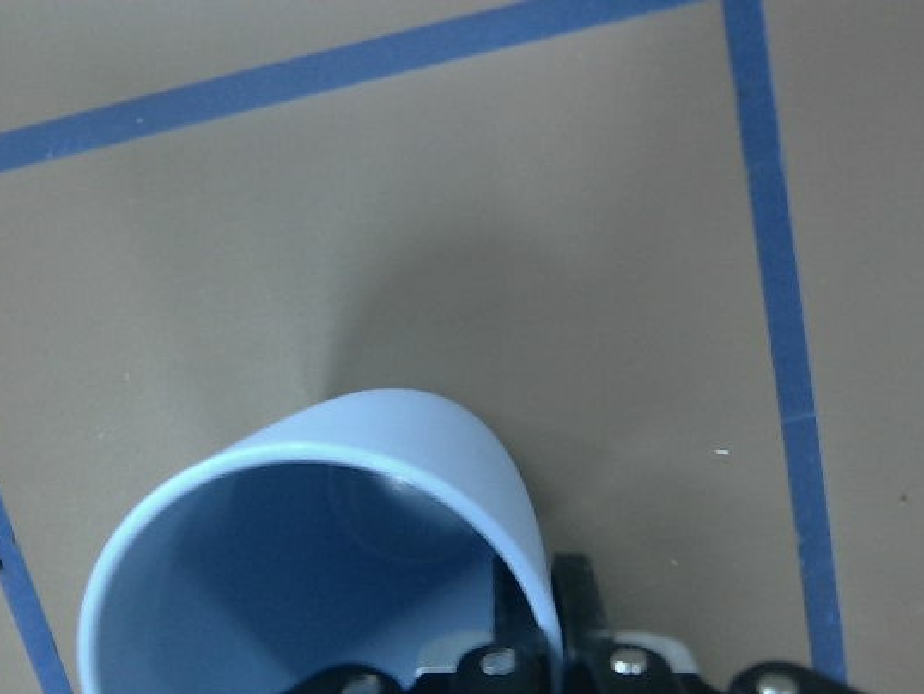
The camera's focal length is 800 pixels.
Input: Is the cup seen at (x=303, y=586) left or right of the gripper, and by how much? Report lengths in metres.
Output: left 0.059m
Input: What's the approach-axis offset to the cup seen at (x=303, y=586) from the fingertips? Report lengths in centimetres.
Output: 4.1cm
